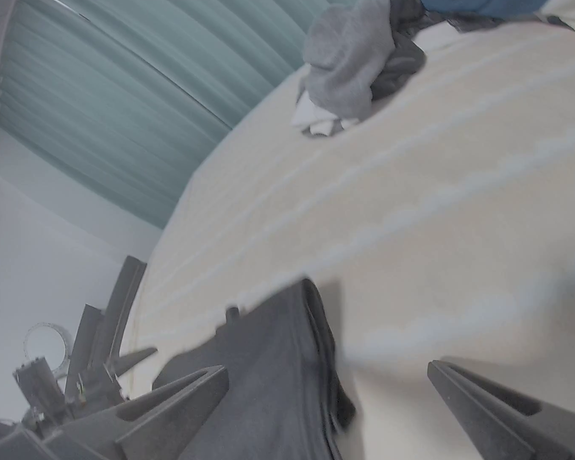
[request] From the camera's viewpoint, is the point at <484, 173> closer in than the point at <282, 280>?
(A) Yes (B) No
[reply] (A)
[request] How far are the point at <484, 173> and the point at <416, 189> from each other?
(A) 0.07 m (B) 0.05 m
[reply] (B)
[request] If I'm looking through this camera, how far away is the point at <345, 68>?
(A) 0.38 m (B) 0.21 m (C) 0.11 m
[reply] (B)
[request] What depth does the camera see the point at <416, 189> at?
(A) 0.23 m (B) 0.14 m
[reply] (B)
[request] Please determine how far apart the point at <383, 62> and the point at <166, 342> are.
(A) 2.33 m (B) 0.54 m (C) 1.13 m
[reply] (B)
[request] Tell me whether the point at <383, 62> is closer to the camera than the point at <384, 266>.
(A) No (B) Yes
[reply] (A)
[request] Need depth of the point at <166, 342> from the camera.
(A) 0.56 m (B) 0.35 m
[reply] (B)
